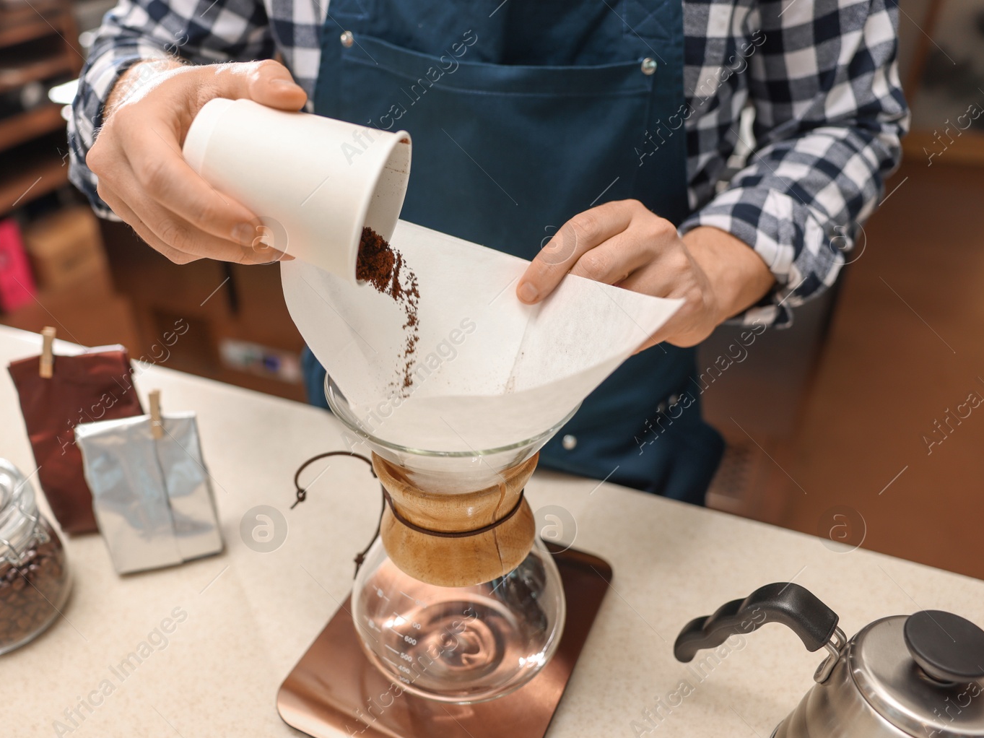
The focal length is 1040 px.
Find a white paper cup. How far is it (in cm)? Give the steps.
Pixel: (304, 175)
Opposite edges: (188, 129), (398, 215)
Apparent size = √((398 − 188)² + (215 − 129)²) = 227 px
True size ≈ 11.9 cm
Depth = focal length × true size / apparent size = 1040 × 11.9 / 227 = 54.5 cm
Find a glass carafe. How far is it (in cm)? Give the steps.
Pixel: (456, 570)
Opposite edges: (329, 378), (481, 699)
Apparent size = √((481 − 329)² + (699 − 378)²) = 355 px
True size ≈ 21.8 cm
Depth = focal length × true size / apparent size = 1040 × 21.8 / 355 = 63.9 cm
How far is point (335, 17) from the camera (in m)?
0.812
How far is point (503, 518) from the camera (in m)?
0.609
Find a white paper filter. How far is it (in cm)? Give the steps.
Pixel: (468, 342)
Opposite edges: (305, 339), (634, 349)
Apparent size = √((634 − 305)² + (349 − 339)²) = 329 px
True size ≈ 19.9 cm
Depth = focal length × true size / apparent size = 1040 × 19.9 / 329 = 62.9 cm
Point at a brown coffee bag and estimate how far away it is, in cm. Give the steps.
Pixel: (61, 417)
Opposite edges: (63, 531), (89, 348)
Apparent size = √((89 − 63)² + (531 − 348)²) = 185 px
True size ≈ 13.1 cm
Depth = focal length × true size / apparent size = 1040 × 13.1 / 185 = 73.6 cm
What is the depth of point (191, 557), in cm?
74.9
